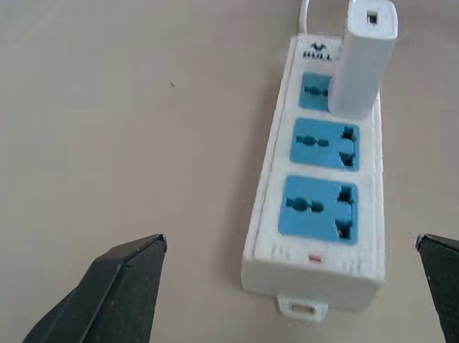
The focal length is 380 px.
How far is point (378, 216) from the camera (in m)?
0.166
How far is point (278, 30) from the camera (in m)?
0.315
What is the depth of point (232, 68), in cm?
28.4
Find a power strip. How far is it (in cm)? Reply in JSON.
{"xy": [321, 181], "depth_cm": 17.5}
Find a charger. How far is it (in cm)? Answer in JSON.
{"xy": [363, 54], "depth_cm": 17.3}
